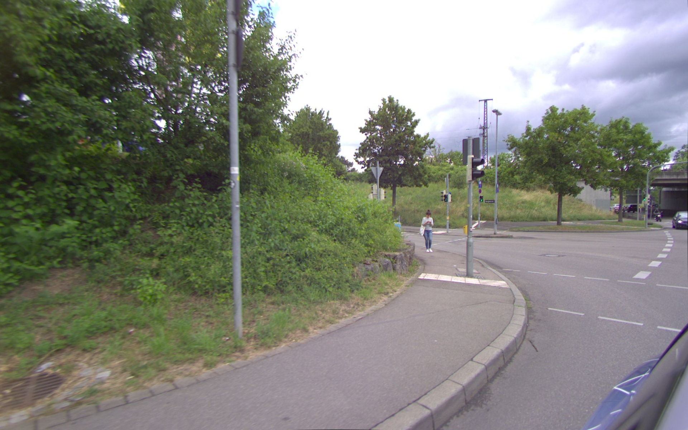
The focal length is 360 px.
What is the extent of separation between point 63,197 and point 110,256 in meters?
1.07

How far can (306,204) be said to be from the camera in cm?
738

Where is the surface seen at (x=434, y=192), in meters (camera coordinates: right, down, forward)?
(12.74, -2.37, 47.50)

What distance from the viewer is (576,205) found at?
46.4 m

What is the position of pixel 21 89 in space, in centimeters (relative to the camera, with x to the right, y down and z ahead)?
(-385, -141, 431)

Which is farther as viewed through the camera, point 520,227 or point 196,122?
point 520,227

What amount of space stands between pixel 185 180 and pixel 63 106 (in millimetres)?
2683

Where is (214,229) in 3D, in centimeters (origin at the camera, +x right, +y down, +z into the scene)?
(-195, 27, 558)

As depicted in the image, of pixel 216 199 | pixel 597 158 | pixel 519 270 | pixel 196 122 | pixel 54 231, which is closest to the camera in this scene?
pixel 54 231

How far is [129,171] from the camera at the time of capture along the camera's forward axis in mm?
5384

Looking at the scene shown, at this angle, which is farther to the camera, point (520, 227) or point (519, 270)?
point (520, 227)

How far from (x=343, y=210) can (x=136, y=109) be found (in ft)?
14.2

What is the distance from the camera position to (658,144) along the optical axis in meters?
35.0

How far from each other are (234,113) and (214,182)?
159 inches

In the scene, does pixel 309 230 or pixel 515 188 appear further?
pixel 515 188

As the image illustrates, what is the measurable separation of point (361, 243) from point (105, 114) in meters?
4.30

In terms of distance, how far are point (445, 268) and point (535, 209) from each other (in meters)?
35.9

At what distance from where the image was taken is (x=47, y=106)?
4020 millimetres

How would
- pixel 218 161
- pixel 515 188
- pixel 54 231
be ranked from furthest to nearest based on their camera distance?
pixel 515 188 → pixel 218 161 → pixel 54 231

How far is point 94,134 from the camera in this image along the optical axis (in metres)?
4.63

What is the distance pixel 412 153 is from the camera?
1395 inches

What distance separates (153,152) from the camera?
5.49m

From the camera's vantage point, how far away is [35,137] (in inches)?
160
